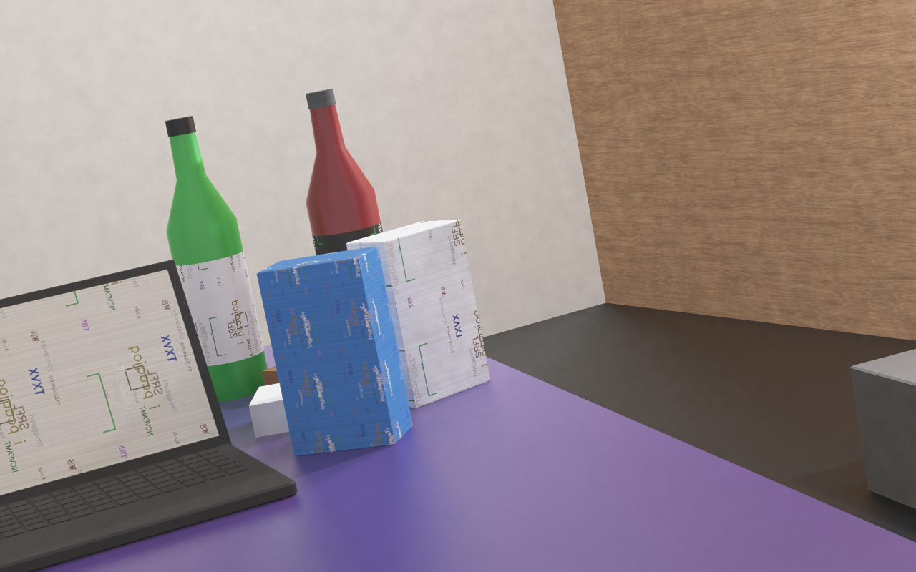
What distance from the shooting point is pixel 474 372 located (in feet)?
5.504

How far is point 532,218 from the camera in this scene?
5919mm

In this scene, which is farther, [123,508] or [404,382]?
[404,382]

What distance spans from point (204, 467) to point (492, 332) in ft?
14.399

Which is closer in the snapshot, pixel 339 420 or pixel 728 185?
pixel 339 420

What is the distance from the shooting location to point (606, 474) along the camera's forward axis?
1293mm

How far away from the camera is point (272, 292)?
150.6 cm

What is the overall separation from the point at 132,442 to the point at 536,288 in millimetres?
4425

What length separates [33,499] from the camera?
1.500 meters

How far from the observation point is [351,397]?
150.8 centimetres

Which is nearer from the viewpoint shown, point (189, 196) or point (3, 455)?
point (3, 455)

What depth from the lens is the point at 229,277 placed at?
5.986 ft

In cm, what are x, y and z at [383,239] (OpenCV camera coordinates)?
(-7.0, -4.3, 162.1)

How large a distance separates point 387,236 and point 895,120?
123.78 inches

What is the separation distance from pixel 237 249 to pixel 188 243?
54 millimetres

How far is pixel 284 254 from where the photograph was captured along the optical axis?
5520 millimetres

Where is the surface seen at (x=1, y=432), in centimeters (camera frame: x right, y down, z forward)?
(-40.2, 12.9, 152.3)
